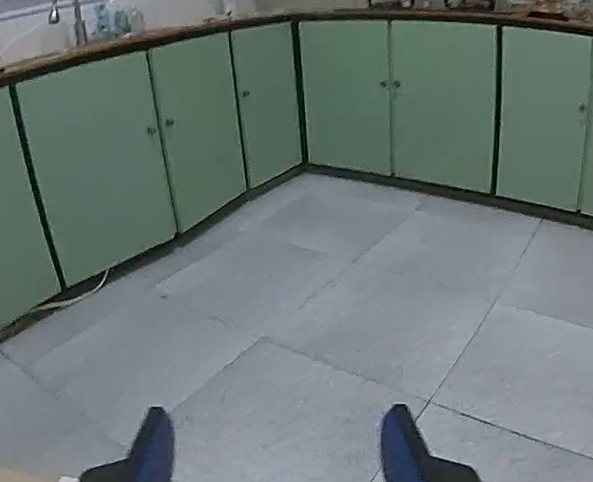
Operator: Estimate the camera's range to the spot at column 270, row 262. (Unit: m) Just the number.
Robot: 1.827
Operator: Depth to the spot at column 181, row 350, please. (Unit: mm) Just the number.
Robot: 1402
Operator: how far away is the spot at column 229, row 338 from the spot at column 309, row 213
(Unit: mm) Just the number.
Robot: 856
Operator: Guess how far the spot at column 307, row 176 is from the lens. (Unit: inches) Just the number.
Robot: 102.0
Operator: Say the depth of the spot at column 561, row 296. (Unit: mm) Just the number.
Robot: 1498
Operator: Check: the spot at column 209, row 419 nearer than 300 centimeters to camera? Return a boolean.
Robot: true
